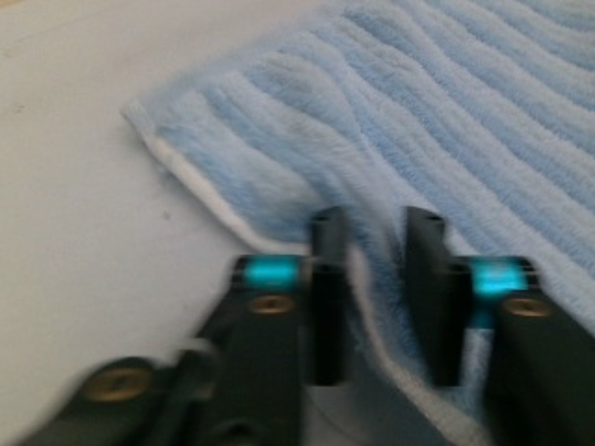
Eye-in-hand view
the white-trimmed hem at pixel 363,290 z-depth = 9 cm
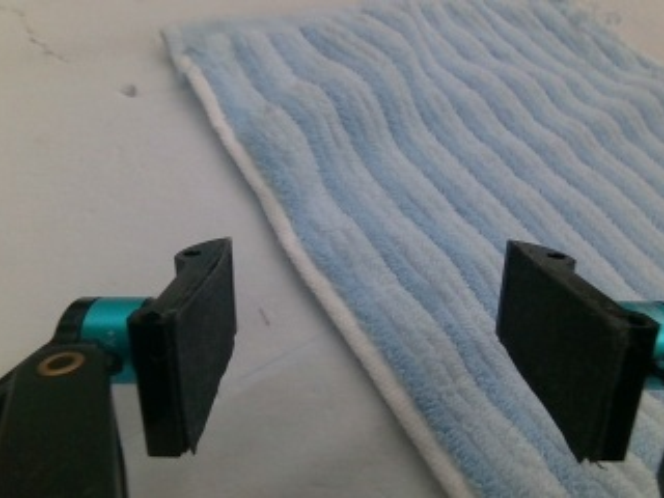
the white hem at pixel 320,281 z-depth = 13 cm
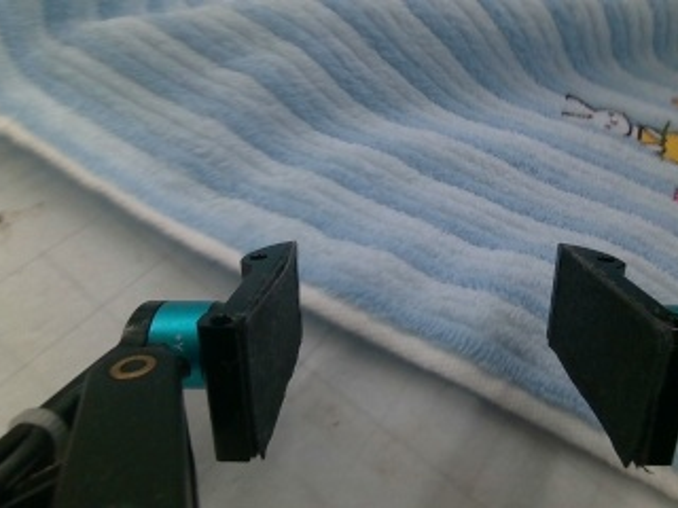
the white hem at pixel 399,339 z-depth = 12 cm
